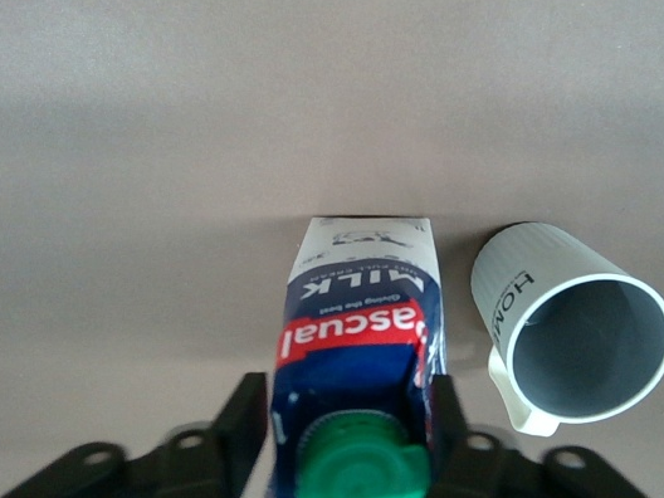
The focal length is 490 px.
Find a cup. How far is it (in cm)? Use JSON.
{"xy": [581, 333], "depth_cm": 29.8}
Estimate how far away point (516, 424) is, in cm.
27.2
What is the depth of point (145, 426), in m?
0.35
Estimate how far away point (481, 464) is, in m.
0.11
